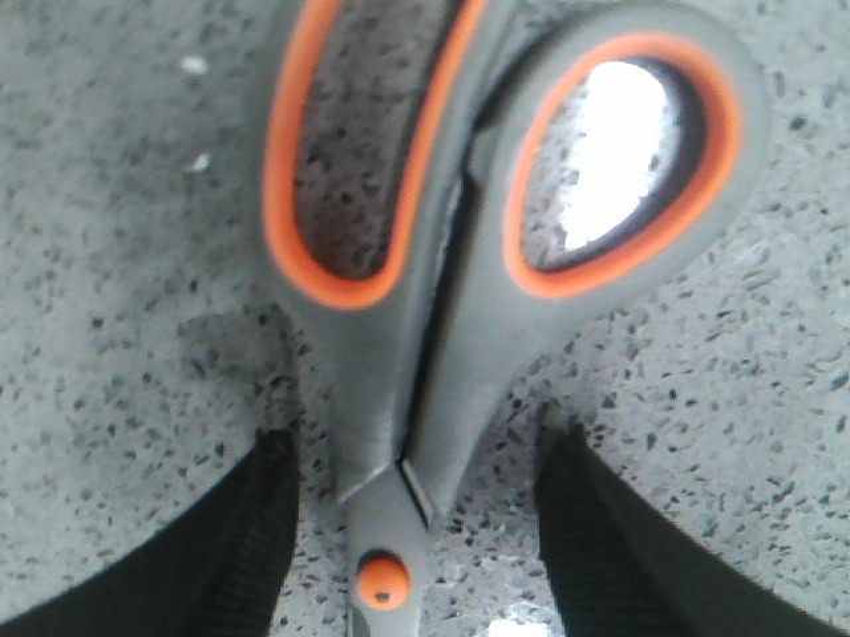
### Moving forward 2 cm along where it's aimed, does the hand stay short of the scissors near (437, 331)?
Nope.

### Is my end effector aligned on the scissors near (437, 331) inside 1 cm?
Nope.

